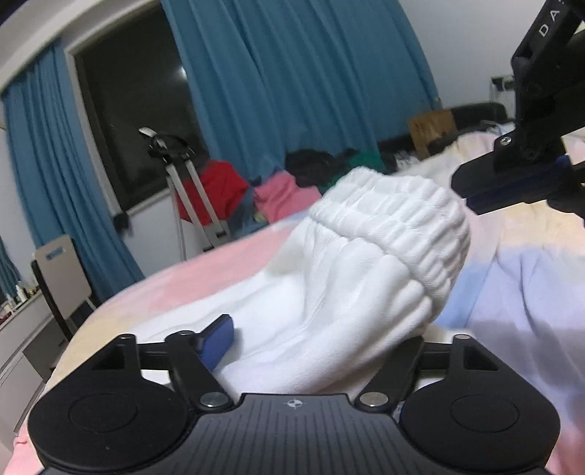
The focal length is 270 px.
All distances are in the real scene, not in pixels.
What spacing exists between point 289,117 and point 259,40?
57.1 centimetres

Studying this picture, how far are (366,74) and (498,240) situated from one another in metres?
1.66

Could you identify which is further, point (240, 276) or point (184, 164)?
point (184, 164)

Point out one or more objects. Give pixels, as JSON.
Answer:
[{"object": "pastel bedsheet", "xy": [530, 278]}, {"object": "white garment", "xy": [351, 292]}, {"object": "dark window", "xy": [139, 110]}, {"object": "ribbed elastic cuff", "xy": [410, 227]}]

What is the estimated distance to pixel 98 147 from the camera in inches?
57.06

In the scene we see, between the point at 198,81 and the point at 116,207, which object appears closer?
the point at 198,81

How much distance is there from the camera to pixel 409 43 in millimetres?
1355

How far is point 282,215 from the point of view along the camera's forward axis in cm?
125.0

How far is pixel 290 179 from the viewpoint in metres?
1.38

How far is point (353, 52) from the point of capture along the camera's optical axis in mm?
1367

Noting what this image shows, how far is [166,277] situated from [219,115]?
1.25m

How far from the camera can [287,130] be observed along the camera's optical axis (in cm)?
151.1

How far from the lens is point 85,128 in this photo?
1.33 m

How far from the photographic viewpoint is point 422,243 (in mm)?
92

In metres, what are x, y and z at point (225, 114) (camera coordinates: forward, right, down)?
(1.404, -0.399, -0.814)

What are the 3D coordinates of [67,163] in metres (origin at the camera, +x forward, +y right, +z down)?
(1.256, -1.480, -0.595)

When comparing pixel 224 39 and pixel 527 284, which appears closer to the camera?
pixel 527 284

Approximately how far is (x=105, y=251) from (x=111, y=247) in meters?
0.06
